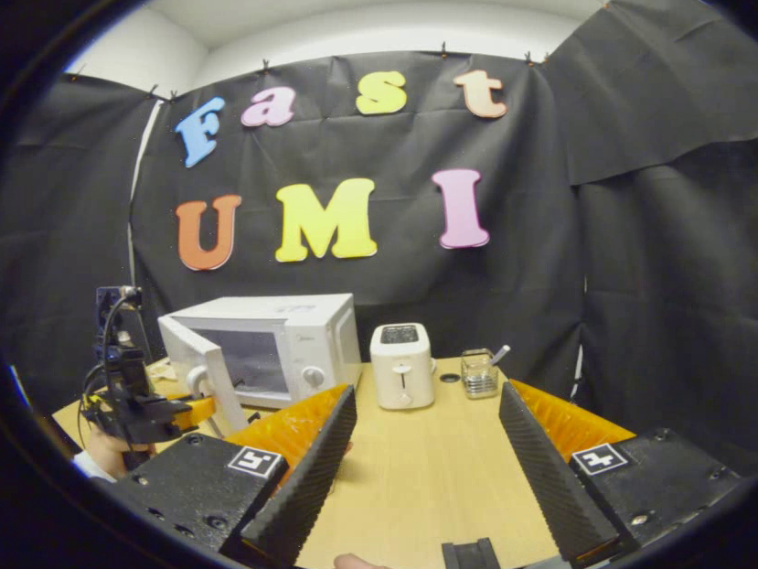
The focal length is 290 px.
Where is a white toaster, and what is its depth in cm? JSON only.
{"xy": [402, 363], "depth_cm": 56.8}
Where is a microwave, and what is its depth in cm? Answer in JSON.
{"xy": [285, 336], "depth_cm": 49.3}
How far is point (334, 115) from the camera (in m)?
0.944
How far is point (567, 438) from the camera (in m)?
0.085
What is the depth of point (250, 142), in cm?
91.3
